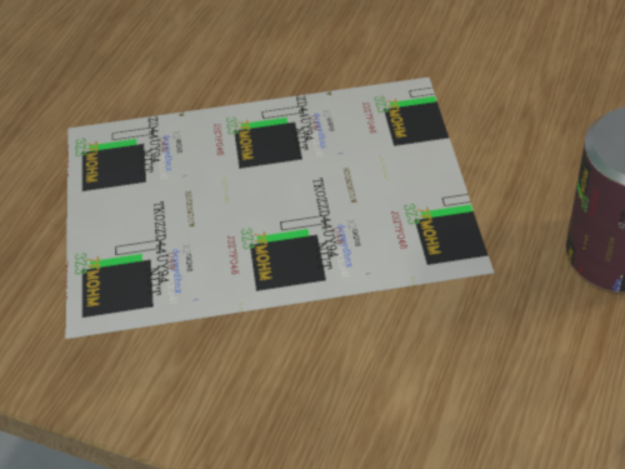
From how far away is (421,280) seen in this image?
736 millimetres

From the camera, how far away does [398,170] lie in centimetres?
80.6

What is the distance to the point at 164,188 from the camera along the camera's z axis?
2.654 feet

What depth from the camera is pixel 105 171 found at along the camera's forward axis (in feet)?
2.704

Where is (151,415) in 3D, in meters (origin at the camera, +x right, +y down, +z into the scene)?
(-0.102, 0.116, 0.679)

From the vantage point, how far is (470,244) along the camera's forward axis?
754mm

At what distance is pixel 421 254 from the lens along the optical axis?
2.464ft

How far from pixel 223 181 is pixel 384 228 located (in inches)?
5.18

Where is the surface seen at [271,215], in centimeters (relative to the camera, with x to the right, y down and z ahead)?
(-3.0, -1.4, 78.4)

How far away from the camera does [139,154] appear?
2.739 feet

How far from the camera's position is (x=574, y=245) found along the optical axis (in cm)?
71.7

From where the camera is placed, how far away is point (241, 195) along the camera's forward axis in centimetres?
79.9

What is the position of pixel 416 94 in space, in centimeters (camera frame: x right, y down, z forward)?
(8.5, -11.4, 86.1)
